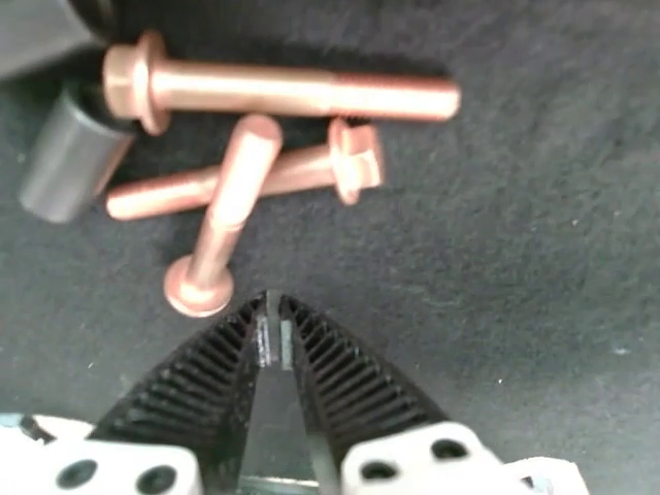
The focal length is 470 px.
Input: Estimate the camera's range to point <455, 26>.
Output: about 4.2 inches
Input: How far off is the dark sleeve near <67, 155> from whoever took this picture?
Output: about 4.9 inches
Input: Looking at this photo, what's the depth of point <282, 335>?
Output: about 4.7 inches
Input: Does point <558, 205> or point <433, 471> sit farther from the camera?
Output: point <558, 205>
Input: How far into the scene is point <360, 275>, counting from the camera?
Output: about 6.4 inches
